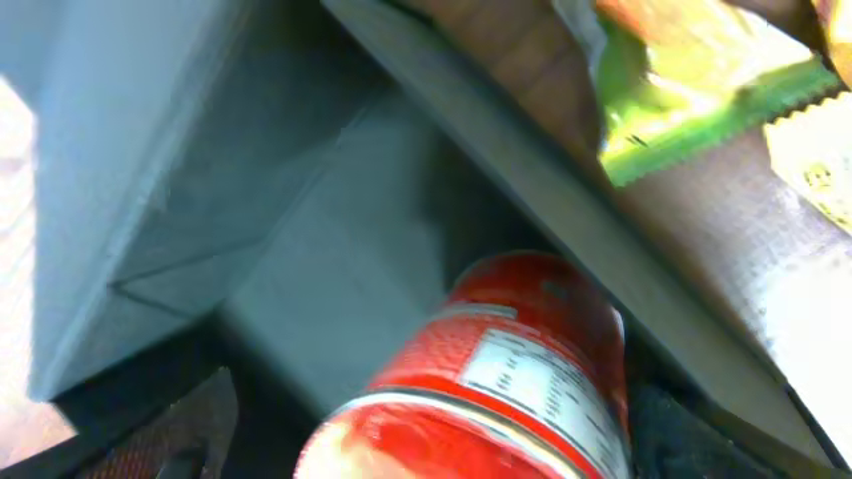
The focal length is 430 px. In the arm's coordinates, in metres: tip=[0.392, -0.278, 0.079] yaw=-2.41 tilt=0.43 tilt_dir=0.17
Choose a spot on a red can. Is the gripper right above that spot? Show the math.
Red can: at (495, 401)
Spot straight below the gripper: (425, 392)
Error right in the image ~ 0.018 m
Error up in the image ~ 0.009 m, ignoring height (the point only appears below the landing spot because of the viewpoint)
Image right, in the arm's axes = (cos(yaw), sin(yaw)) = (cos(-2.41), sin(-2.41)) = (-0.744, -0.668)
Image up, in the arm's axes = (-sin(yaw), cos(yaw)) = (0.668, -0.744)
Move = error right * image right + error up * image up = 0.018 * (-0.744, -0.668) + 0.009 * (0.668, -0.744) = (-0.007, -0.019) m
Goal = tip + move = (0.392, -0.278) + (-0.007, -0.019) = (0.385, -0.297) m
Length of the move = sqrt((-0.007)**2 + (-0.019)**2) = 0.02025 m
Lined up (within 0.02 m)? 0.02025 >= 0.02, so no
